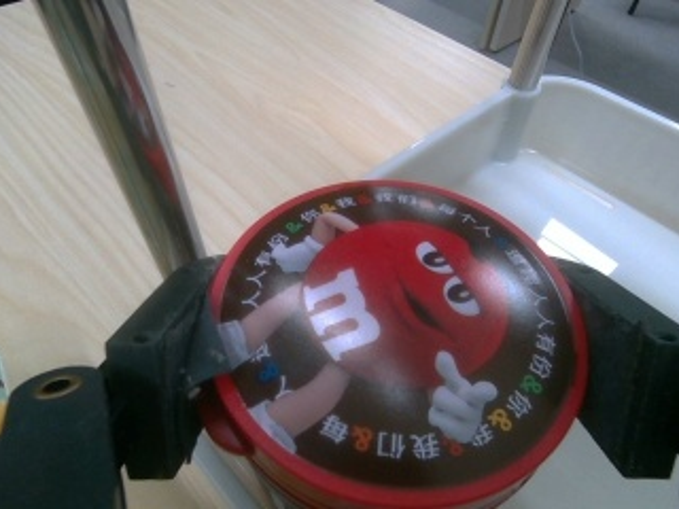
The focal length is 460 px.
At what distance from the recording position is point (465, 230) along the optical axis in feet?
0.294

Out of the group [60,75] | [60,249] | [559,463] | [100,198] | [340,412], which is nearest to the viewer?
[340,412]

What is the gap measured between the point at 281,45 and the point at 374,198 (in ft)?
1.004

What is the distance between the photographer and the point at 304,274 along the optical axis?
0.082 meters

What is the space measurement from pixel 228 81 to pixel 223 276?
0.277 m

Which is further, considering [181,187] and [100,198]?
[100,198]

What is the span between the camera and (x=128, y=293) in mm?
215

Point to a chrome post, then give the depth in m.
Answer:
(117, 128), 0.078 m

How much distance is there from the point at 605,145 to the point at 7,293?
282 mm

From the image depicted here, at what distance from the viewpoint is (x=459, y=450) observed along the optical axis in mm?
65

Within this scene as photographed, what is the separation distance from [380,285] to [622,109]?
0.174 metres

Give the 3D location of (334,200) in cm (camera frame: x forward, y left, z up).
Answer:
(9.3, 0.1, 1.1)

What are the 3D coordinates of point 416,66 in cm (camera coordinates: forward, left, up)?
(34.4, -5.8, 14.0)

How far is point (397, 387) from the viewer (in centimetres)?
7.0

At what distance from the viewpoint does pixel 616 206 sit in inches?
8.32

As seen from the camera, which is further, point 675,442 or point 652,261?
point 652,261

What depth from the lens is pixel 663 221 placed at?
0.204 m

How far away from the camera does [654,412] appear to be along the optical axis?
0.068 metres
